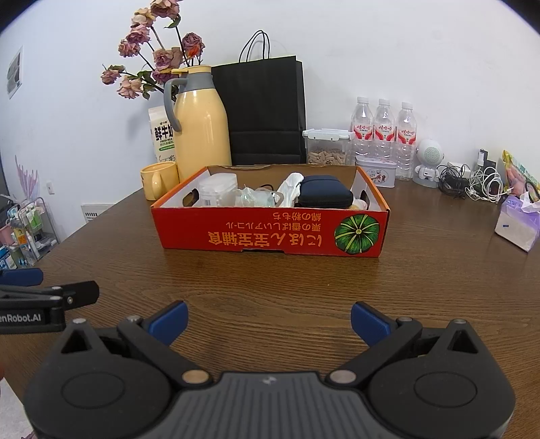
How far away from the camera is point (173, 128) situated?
1.612ft

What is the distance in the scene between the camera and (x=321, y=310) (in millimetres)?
252

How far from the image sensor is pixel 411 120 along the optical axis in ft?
1.791

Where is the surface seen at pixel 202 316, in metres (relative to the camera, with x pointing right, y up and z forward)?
(-0.072, -0.076, 0.251)

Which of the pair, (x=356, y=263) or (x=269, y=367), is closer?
(x=269, y=367)

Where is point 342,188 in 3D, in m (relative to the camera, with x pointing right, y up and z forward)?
(0.096, 0.074, 0.322)

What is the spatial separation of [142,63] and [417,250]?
3.388 ft

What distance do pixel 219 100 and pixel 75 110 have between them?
3.086 feet

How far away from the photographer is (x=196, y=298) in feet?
0.901

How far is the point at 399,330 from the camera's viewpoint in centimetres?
7.6

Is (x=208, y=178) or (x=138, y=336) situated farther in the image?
(x=208, y=178)

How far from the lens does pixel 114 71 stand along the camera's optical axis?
1.706 feet

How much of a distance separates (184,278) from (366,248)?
239 mm

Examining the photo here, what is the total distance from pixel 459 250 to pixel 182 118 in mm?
608

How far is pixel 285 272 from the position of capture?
0.309 metres

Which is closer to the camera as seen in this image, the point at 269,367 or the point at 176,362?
the point at 176,362

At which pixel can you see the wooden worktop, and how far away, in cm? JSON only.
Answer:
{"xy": [422, 270], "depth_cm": 29.3}

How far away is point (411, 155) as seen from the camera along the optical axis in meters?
0.589
